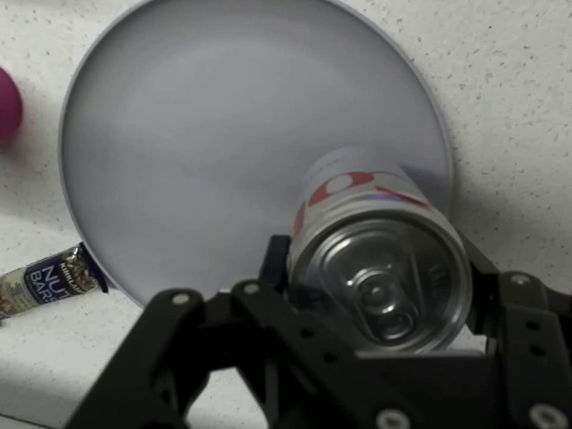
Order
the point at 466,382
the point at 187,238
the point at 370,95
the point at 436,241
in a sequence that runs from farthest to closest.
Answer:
1. the point at 187,238
2. the point at 370,95
3. the point at 436,241
4. the point at 466,382

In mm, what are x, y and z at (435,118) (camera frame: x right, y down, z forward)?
(88, -57, 257)

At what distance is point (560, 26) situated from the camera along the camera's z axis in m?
0.24

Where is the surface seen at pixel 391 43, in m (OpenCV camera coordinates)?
(0.058, -0.094, 0.238)

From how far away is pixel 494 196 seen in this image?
0.28m

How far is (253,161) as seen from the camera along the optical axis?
293mm

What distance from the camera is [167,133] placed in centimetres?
29.4

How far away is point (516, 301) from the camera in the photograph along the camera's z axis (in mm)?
110

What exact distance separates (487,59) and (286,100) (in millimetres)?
120

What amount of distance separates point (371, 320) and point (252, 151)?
0.17 m

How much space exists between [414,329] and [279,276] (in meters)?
0.05

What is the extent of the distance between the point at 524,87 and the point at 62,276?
0.35 metres

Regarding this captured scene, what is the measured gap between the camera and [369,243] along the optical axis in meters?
0.14

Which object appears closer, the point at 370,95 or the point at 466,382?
the point at 466,382

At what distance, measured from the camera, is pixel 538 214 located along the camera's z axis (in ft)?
0.93

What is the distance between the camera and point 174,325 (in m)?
0.10

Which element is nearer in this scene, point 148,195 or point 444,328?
point 444,328

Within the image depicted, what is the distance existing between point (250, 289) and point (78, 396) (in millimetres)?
396

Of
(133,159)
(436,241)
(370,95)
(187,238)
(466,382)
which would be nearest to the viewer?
(466,382)

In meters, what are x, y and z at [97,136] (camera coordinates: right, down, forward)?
(-0.130, -0.054, 0.298)

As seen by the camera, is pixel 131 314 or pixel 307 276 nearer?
pixel 307 276

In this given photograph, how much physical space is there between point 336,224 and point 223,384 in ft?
0.99

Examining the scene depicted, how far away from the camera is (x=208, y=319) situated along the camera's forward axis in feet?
0.38
